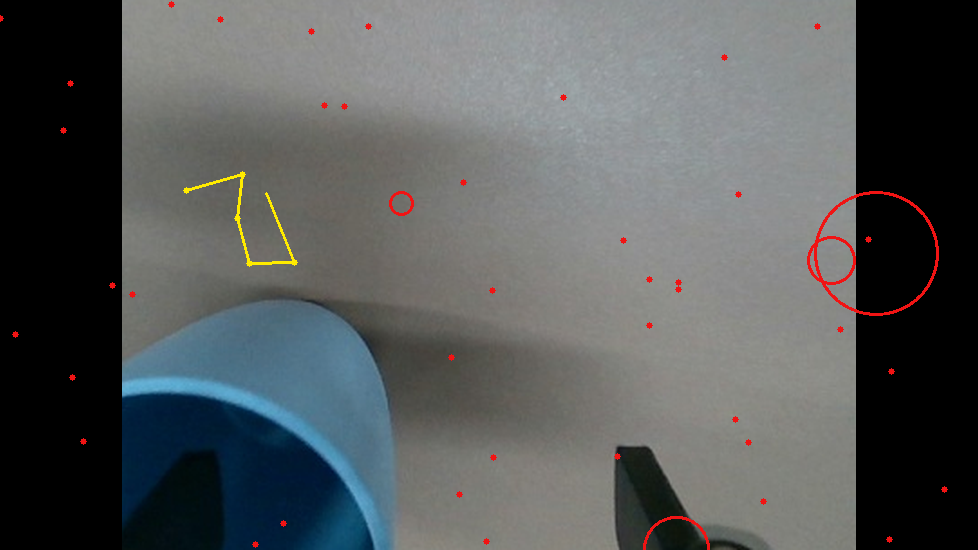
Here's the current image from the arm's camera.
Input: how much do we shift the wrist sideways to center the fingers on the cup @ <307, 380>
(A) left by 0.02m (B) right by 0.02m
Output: A
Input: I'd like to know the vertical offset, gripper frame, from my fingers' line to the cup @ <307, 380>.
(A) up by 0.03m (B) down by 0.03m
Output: A
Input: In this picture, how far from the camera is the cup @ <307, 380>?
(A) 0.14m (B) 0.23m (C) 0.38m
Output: A
